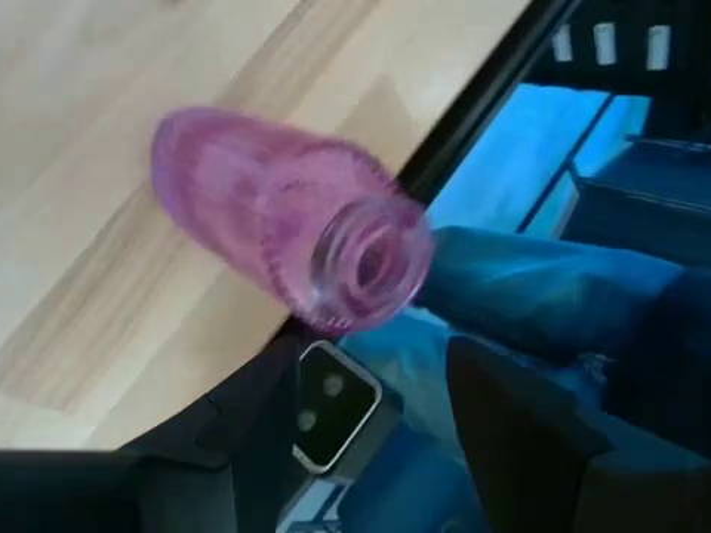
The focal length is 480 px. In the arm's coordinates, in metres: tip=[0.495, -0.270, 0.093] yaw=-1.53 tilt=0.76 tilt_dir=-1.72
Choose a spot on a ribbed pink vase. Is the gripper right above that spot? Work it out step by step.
Ribbed pink vase: pixel (279, 193)
Where the gripper would land: (189, 245)
Offset right in the picture: about -0.002 m
Offset up in the picture: about 0.031 m
Picture right, in the arm's axes = (cos(yaw), sin(yaw)) = (cos(-1.53), sin(-1.53)) = (0.041, -0.999)
Picture up, in the arm's axes = (-sin(yaw), cos(yaw)) = (0.999, 0.041)
Move = offset right * picture right + offset up * picture up = -0.002 * (0.041, -0.999) + 0.031 * (0.999, 0.041) = (0.031, 0.003) m
Target = tip + move = (0.495, -0.270) + (0.031, 0.003) = (0.526, -0.267) m
Length of the move = sqrt(0.031^2 + 0.003^2) = 0.031 m
Lined up (within 0.02 m)? 0.031 >= 0.02, so no
